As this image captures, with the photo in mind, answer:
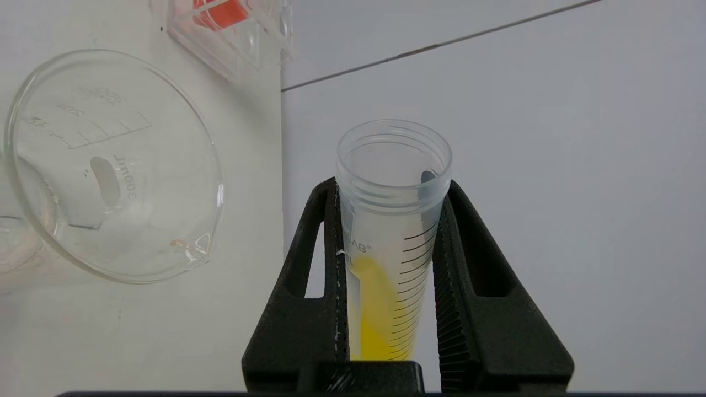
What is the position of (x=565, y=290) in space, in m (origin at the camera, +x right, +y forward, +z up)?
(0.182, 0.310, -0.076)

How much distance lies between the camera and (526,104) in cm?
35.3

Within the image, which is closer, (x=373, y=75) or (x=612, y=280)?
(x=612, y=280)

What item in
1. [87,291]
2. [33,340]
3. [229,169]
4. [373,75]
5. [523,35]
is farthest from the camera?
[373,75]

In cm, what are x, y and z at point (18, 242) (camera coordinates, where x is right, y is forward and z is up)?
(-15.9, 16.8, -1.9)

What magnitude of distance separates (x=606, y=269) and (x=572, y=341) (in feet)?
0.22

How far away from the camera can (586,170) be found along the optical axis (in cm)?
32.3

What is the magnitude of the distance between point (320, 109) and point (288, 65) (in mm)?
84

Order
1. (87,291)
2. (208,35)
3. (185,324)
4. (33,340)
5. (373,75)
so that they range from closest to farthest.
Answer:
(33,340)
(87,291)
(185,324)
(208,35)
(373,75)

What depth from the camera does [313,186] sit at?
16.41 inches

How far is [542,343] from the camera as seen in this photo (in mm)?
70

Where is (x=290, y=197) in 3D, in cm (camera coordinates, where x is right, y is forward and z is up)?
(-7.6, 42.2, 0.7)

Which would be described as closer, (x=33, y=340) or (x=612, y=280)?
(x=33, y=340)

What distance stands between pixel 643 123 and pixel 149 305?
0.42 meters

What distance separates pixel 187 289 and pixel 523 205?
0.970 feet

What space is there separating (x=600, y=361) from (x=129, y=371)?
0.34 meters

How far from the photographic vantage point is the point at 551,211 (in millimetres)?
326

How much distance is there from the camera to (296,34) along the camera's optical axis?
1.540 ft

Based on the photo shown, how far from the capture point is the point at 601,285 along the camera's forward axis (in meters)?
0.30

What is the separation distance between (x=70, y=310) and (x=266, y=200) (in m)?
0.21

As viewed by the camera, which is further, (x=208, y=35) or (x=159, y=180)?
(x=208, y=35)

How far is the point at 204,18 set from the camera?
0.28 meters

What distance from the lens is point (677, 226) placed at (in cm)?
29.1
